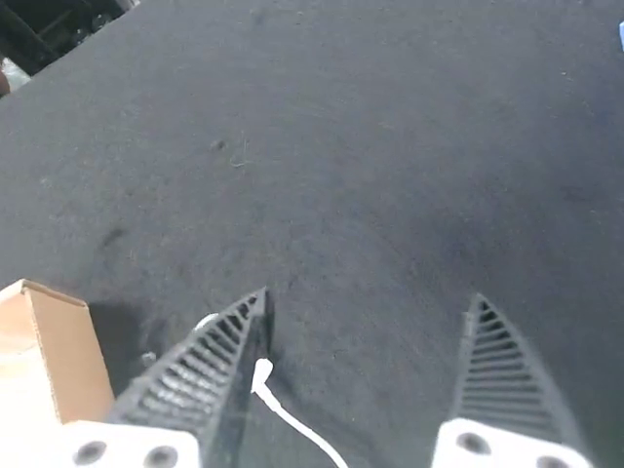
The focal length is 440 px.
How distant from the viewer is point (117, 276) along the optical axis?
10.18 inches

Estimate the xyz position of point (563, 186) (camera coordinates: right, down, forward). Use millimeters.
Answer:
(122, -20, 209)

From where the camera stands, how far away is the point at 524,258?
0.670 feet

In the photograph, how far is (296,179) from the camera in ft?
0.810

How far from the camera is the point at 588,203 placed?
20.4 cm

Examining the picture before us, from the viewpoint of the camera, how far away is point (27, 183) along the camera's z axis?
30.2cm

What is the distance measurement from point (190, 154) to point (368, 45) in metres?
0.125

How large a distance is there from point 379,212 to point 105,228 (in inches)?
6.57

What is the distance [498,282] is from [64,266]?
245 mm

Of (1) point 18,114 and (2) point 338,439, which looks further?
(1) point 18,114

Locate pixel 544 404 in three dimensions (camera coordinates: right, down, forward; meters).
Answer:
(0.045, 0.033, 0.083)

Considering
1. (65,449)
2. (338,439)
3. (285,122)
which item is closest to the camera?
(65,449)

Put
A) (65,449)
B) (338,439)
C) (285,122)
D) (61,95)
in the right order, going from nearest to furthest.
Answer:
(65,449), (338,439), (285,122), (61,95)

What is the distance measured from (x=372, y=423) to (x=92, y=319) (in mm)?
166

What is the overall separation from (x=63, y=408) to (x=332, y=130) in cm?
18.9

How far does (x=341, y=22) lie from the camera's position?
271 mm

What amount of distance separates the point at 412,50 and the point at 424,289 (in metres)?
0.137

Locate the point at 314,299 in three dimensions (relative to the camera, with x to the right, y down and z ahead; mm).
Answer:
(5, 36, 224)

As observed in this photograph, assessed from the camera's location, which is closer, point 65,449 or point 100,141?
point 65,449

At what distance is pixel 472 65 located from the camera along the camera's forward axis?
0.240 m

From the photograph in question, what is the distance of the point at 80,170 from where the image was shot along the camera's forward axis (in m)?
0.292

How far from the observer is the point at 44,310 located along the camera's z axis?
8.39 inches

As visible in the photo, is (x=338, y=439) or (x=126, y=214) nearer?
(x=338, y=439)
